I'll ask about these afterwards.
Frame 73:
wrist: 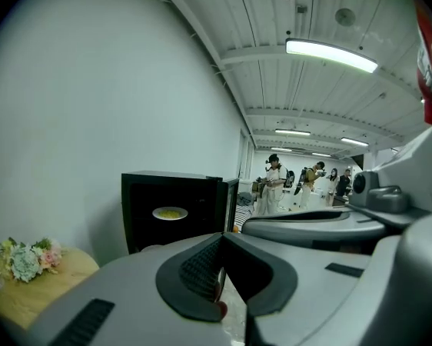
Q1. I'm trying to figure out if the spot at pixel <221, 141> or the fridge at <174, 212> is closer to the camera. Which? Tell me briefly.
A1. the fridge at <174, 212>

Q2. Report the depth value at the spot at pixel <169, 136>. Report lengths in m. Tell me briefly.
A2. Approximately 1.050 m.

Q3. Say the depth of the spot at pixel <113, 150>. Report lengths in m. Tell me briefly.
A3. Looks like 0.608 m.

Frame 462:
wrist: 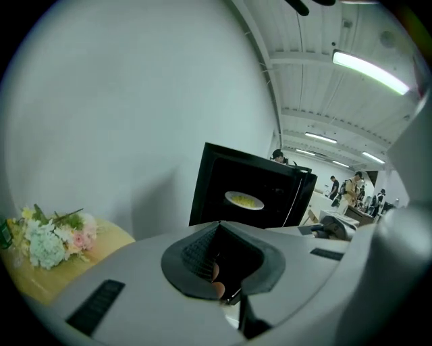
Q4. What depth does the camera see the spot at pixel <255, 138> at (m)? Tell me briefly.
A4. Roughly 1.777 m.

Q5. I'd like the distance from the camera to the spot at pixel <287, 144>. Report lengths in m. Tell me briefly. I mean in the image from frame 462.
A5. The depth is 4.753 m.

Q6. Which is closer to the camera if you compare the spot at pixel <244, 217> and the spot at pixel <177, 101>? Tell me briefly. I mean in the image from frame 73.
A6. Should be the spot at pixel <177, 101>.

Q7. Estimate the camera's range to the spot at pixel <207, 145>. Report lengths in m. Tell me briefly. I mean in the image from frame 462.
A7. About 0.269 m from the camera.

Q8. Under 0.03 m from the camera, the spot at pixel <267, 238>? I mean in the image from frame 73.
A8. no

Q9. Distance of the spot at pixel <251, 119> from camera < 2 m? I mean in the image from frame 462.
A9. yes

